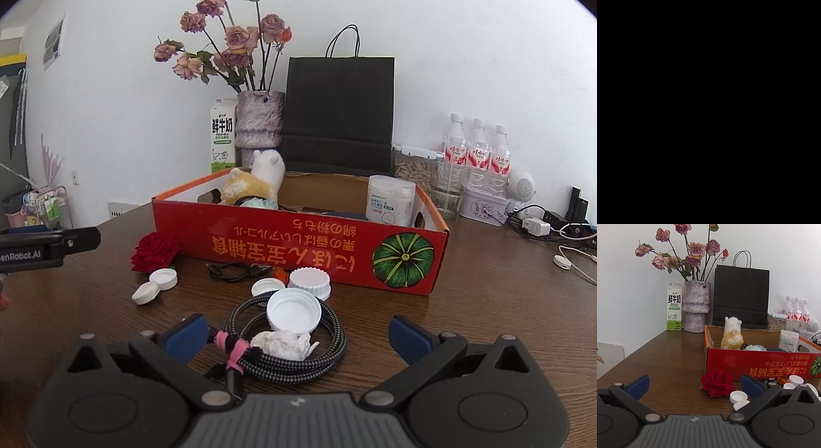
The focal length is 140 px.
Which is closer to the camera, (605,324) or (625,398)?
(625,398)

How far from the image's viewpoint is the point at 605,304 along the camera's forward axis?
2.512 feet

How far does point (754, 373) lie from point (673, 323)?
497mm

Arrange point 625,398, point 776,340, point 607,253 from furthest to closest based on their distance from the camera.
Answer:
1. point 607,253
2. point 776,340
3. point 625,398

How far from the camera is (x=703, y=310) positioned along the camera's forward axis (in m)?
0.64

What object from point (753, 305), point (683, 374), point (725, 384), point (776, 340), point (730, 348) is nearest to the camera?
point (725, 384)

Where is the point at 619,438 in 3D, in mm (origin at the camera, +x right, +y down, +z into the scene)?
(-33, 39, 36)

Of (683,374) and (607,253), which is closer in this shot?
(683,374)

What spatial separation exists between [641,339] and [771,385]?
845mm

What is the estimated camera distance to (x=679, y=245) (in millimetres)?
666

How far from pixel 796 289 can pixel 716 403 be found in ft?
2.56

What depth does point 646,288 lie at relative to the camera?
0.73 metres

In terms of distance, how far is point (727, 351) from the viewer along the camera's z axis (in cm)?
25.9

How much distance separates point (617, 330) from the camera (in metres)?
0.81

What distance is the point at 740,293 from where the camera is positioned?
0.62 m

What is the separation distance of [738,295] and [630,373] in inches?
20.74

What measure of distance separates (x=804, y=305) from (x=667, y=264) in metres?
0.74

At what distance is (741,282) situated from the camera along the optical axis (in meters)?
0.61

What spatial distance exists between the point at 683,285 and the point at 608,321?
1.907 feet

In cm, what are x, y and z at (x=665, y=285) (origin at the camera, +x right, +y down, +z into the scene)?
(-23.5, -27.7, 72.6)

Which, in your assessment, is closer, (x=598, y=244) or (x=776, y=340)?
(x=776, y=340)

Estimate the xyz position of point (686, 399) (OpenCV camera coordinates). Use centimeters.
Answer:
(-3.5, 10.4, 22.1)

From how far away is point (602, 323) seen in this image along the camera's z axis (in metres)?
0.80
